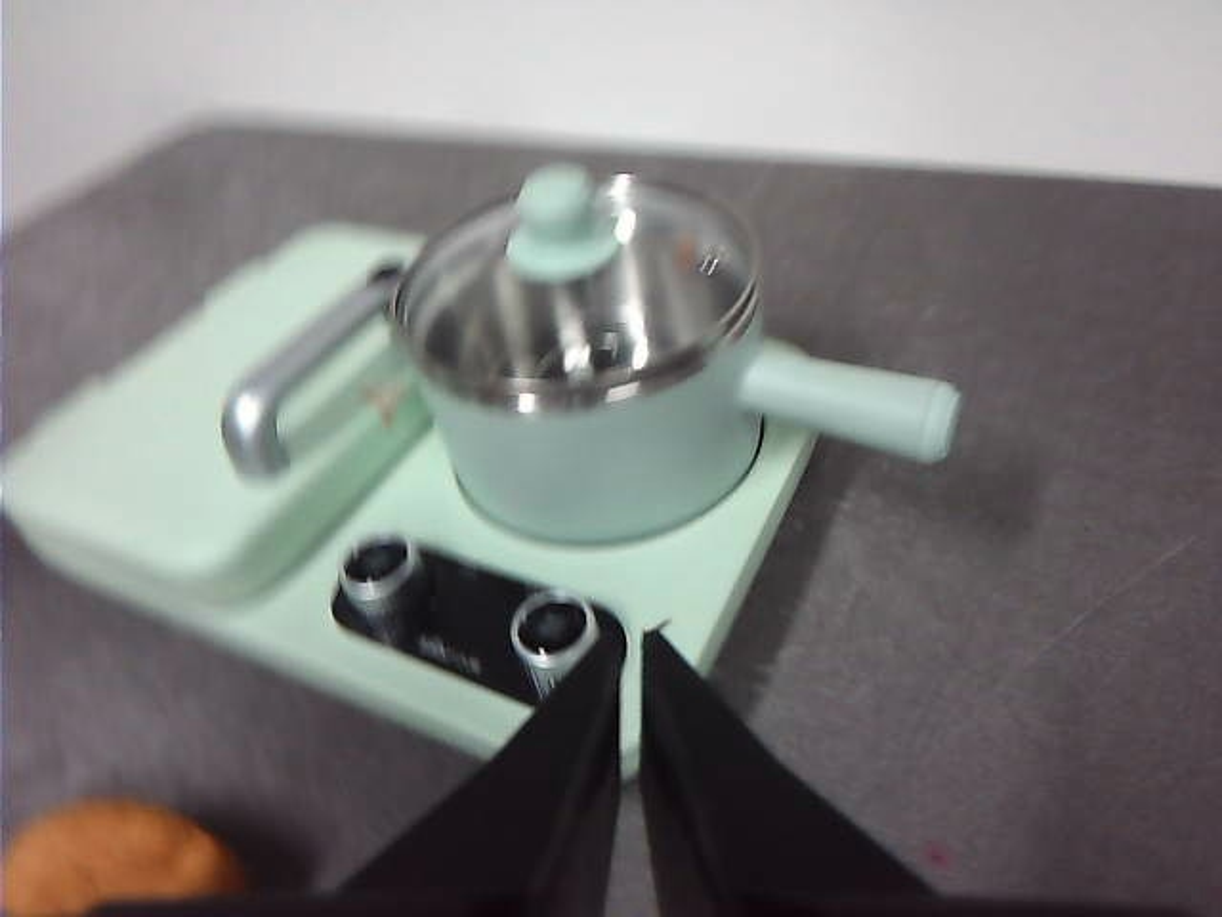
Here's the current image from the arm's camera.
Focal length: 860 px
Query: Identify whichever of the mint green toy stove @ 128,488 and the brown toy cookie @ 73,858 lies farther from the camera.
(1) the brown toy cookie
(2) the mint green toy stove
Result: (2)
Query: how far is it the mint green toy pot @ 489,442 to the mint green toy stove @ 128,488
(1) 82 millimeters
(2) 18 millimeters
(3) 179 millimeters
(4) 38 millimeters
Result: (3)
